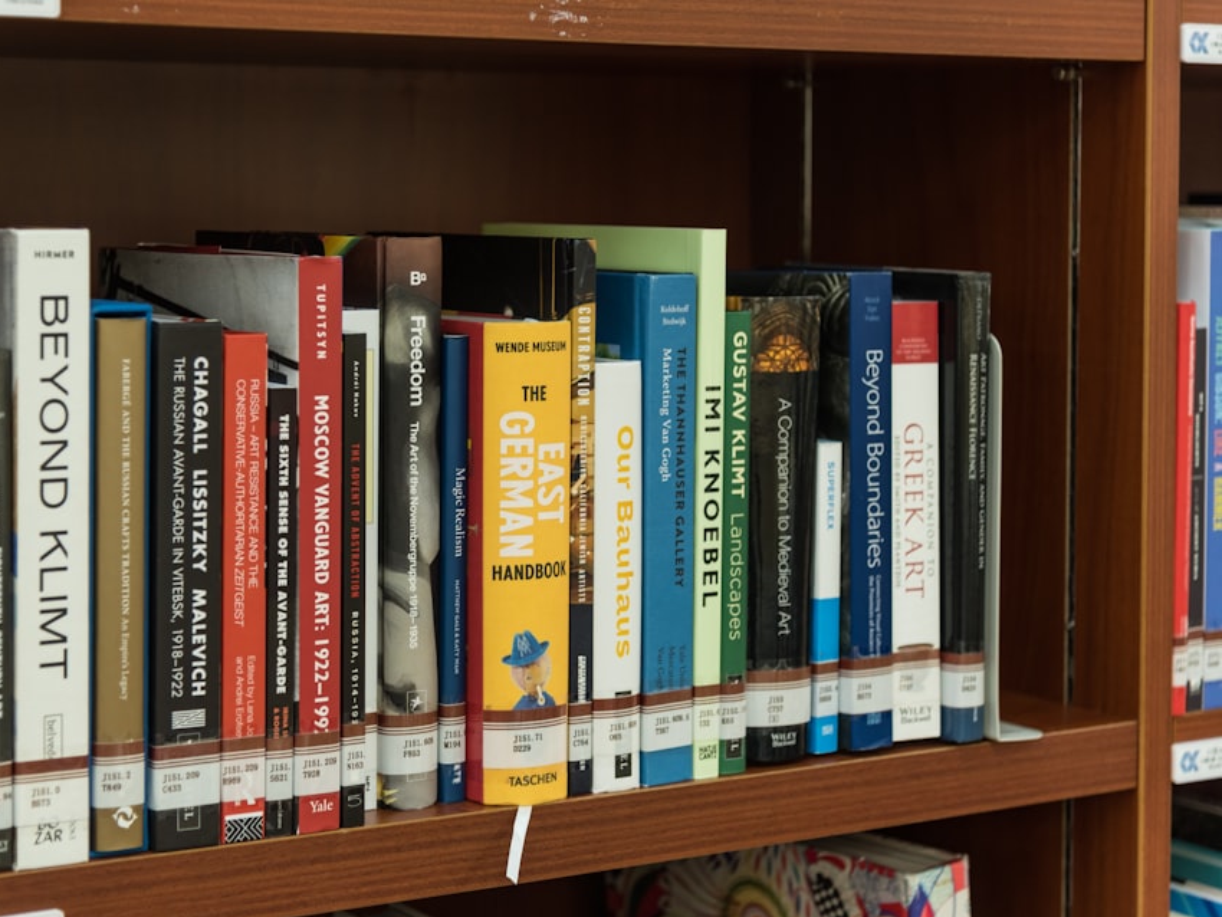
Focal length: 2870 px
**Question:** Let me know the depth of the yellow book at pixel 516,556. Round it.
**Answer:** About 1.4 meters.

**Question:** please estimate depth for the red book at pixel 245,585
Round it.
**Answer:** About 1.4 meters.

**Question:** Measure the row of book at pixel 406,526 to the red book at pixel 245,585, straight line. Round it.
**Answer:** About 0.1 meters.

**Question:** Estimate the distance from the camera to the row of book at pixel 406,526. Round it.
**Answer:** About 1.4 meters.

